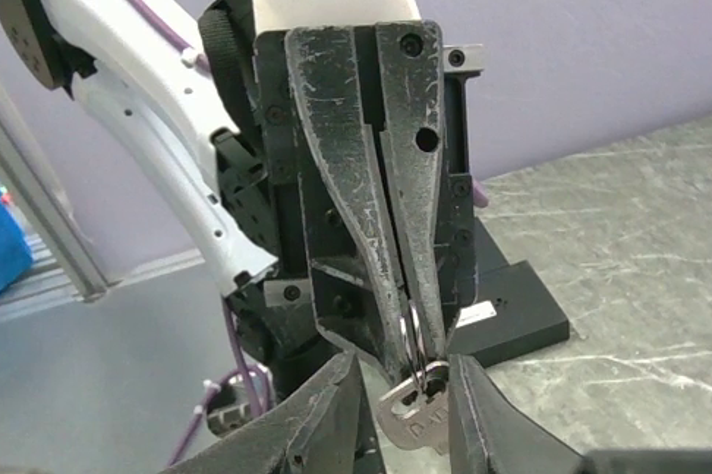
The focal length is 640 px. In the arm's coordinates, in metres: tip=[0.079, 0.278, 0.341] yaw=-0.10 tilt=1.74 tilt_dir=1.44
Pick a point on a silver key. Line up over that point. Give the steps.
Silver key: at (413, 414)
Where the gripper would land: (412, 396)
Offset right in the image ≈ -0.001 m
Offset up in the image ≈ -0.002 m
Image right, in the arm's axes = (cos(yaw), sin(yaw)) = (cos(-0.10), sin(-0.10)) = (0.995, -0.100)
Image up, in the arm's axes = (-sin(yaw), cos(yaw)) = (0.100, 0.995)
Move = offset right × image right + offset up × image up = -0.001 × (0.995, -0.100) + (-0.002) × (0.100, 0.995) = (-0.001, -0.002) m
New position = tip + move = (0.079, 0.278) + (-0.001, -0.002) = (0.078, 0.276) m
Length of the move = √((-0.001)² + (-0.002)²) = 0.002 m
Lined up already (within 0.02 m)? 0.002 < 0.02, so yes
